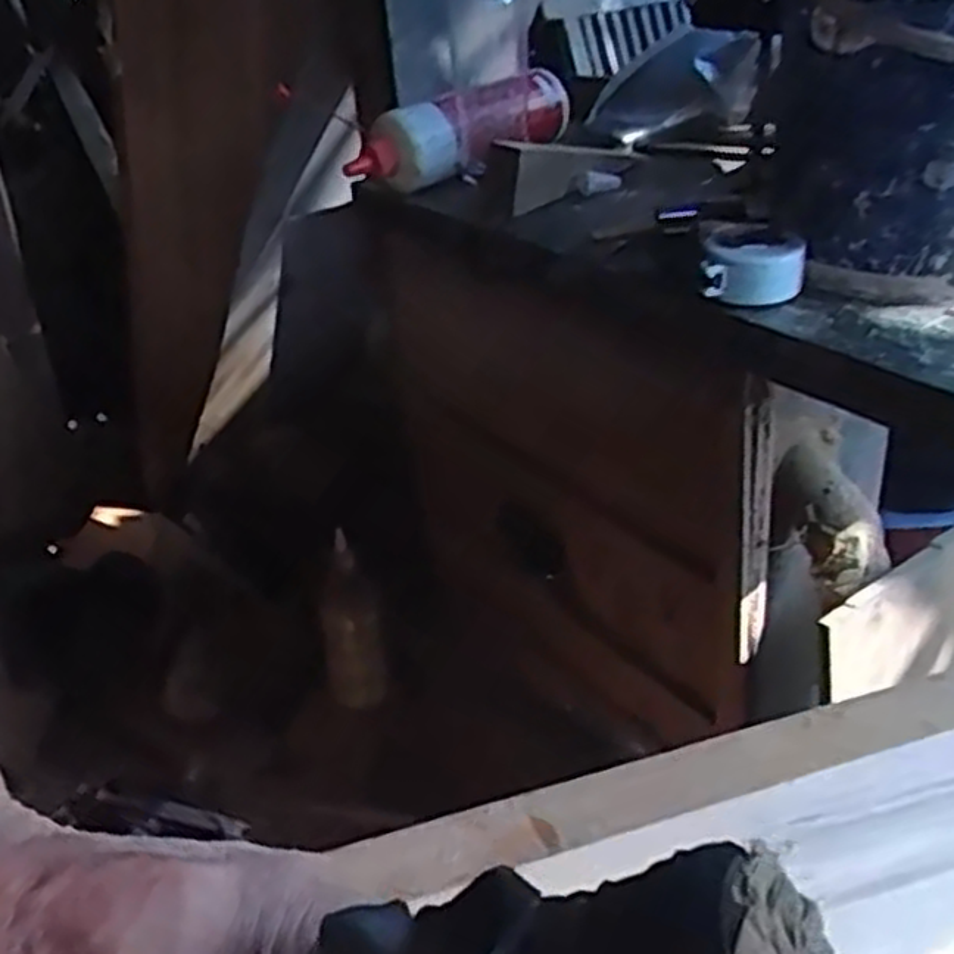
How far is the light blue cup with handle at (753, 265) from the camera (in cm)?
58.9
